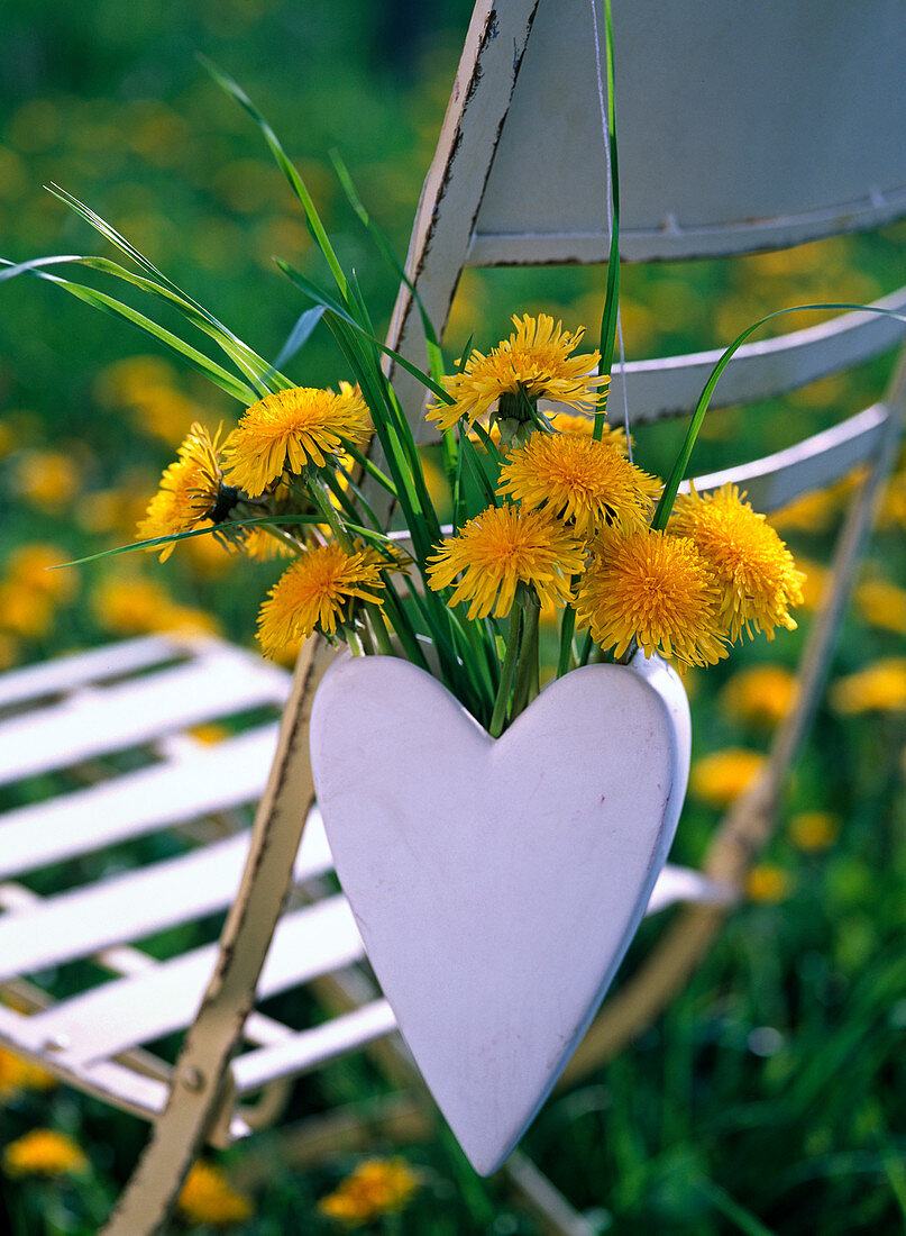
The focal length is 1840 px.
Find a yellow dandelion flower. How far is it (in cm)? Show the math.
Position in the image: (522, 374)
Edge pixels: (429, 409), (596, 353)
Size in the image = √((596 − 429)² + (409 − 353)²) = 176 px
Real size ≈ 4.7 cm
Distance from the camera = focal length × real size / size in the image = 1840 × 4.7 / 176 = 49.1 cm
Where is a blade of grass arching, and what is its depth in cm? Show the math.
Position in the image: (189, 535)
Edge pixels: (48, 567), (320, 516)
Size in the image = √((320 − 48)² + (567 − 516)²) = 277 px
Real size ≈ 7.6 cm
Distance from the camera = focal length × real size / size in the image = 1840 × 7.6 / 277 = 50.5 cm
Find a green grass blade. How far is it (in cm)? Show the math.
Position in the image: (285, 170)
Edge pixels: (199, 53), (347, 296)
Size in the image = √((347 − 199)² + (296 − 53)²) = 285 px
Real size ≈ 7.9 cm
Distance from the camera = focal length × real size / size in the image = 1840 × 7.9 / 285 = 51.0 cm
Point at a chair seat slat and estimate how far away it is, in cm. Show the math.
Position in the image: (188, 983)
Edge pixels: (35, 1045), (356, 928)
Size in the image = √((356 − 35)² + (1045 − 928)²) = 342 px
Real size ≈ 14.2 cm
Distance from the camera = focal length × real size / size in the image = 1840 × 14.2 / 342 = 76.4 cm
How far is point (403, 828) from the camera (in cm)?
53.4
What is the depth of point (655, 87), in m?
0.552
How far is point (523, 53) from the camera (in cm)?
51.0
